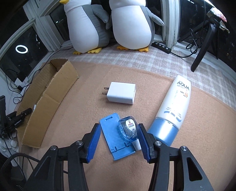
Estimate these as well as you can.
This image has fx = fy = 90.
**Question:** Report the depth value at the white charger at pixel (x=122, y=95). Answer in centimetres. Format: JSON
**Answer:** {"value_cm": 15.5}

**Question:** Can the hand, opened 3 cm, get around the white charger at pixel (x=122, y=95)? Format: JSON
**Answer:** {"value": false}

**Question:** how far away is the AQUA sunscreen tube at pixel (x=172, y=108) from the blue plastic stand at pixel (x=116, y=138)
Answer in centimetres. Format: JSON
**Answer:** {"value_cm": 10.0}

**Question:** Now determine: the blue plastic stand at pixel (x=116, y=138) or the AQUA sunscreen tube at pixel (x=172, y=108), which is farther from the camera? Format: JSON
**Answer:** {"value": "blue plastic stand"}

